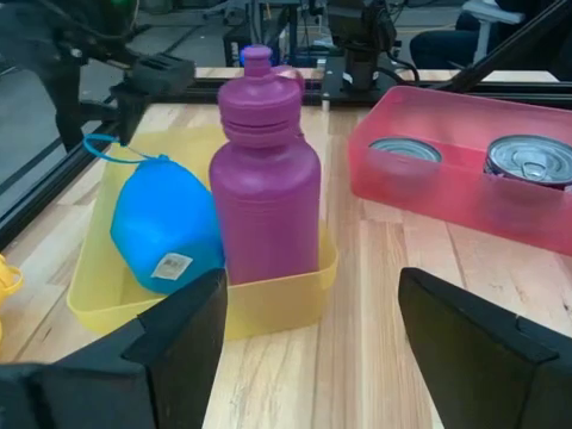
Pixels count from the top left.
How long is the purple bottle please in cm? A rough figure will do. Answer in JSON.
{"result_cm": 15}
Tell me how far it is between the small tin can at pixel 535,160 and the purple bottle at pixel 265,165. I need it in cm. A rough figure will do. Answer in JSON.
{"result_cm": 28}
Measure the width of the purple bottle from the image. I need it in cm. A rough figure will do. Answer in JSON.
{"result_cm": 7}
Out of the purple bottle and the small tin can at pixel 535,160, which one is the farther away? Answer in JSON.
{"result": "small tin can"}
